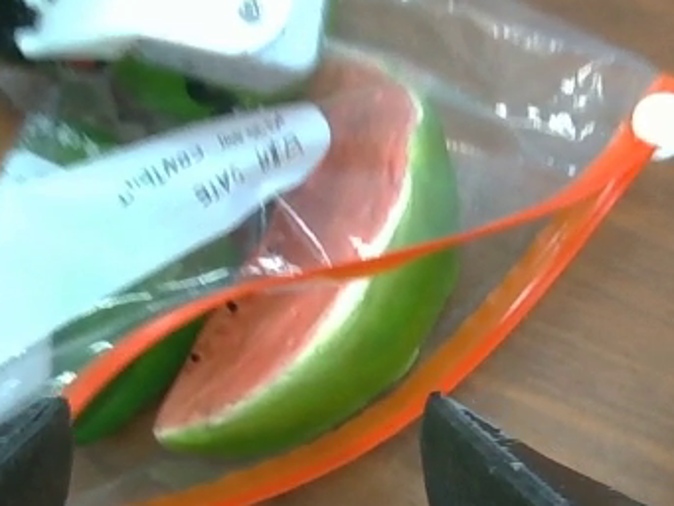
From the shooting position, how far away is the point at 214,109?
8.50 inches

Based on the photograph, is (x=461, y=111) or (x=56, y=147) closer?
(x=56, y=147)

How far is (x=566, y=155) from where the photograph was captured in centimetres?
27.8

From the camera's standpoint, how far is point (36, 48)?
0.185 m

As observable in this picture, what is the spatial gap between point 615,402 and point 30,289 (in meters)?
0.176

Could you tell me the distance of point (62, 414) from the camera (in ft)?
0.444

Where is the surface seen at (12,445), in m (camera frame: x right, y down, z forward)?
(-0.048, 0.029, 0.109)

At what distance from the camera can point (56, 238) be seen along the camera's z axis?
0.184 metres

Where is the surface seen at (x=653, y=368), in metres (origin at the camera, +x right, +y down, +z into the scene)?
(0.097, 0.036, 0.249)

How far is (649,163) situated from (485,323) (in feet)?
0.258

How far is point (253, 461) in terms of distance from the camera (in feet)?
0.787

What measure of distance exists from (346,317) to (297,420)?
0.106 ft

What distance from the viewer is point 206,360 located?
0.716ft

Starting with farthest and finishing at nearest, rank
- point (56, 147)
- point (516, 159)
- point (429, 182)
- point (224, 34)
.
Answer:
point (516, 159) → point (429, 182) → point (56, 147) → point (224, 34)

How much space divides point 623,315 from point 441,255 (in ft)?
0.222

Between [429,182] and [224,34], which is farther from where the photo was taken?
[429,182]

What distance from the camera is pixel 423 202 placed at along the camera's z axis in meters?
0.224
